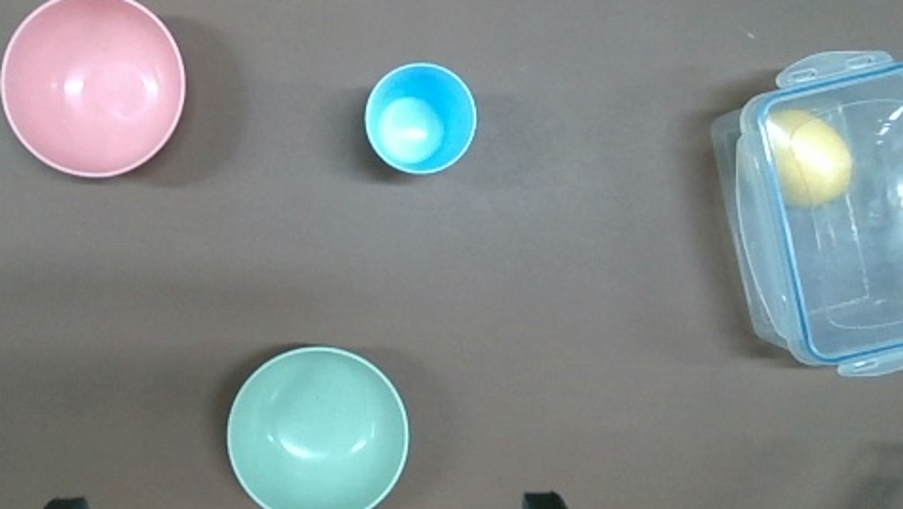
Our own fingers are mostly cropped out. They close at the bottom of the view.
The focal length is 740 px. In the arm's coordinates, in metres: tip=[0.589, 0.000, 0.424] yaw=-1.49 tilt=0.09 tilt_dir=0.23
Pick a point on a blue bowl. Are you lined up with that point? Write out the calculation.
Blue bowl: pixel (422, 109)
Going straight down, the gripper lands at: (346, 295)
Gap right in the picture ≈ 0.062 m
Gap up in the picture ≈ 0.146 m
Picture right, in the arm's axes = (cos(yaw), sin(yaw)) = (cos(-1.49), sin(-1.49)) = (0.081, -0.997)
Picture up, in the arm's axes = (-sin(yaw), cos(yaw)) = (0.997, 0.081)
Move = gap right * picture right + gap up * picture up = 0.062 * (0.081, -0.997) + 0.146 * (0.997, 0.081) = (0.151, -0.050) m
New position = tip + move = (0.589, 0.000) + (0.151, -0.050) = (0.740, -0.050) m
Distance to move = sqrt(0.151^2 + (-0.050)^2) = 0.159 m
Lined up (within 0.02 m)? 0.159 >= 0.02, so no
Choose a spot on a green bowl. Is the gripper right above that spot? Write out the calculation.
Green bowl: pixel (317, 428)
Going straight down, the gripper lands at: (346, 295)
Gap right in the picture ≈ -0.023 m
Gap up in the picture ≈ -0.103 m
Picture right, in the arm's axes = (cos(yaw), sin(yaw)) = (cos(-1.49), sin(-1.49)) = (0.081, -0.997)
Picture up, in the arm's axes = (-sin(yaw), cos(yaw)) = (0.997, 0.081)
Move = gap right * picture right + gap up * picture up = -0.023 * (0.081, -0.997) + (-0.103) * (0.997, 0.081) = (-0.105, 0.015) m
New position = tip + move = (0.589, 0.000) + (-0.105, 0.015) = (0.484, 0.015) m
Distance to move = sqrt((-0.105)^2 + 0.015^2) = 0.106 m
Lined up (within 0.02 m)? 0.106 >= 0.02, so no
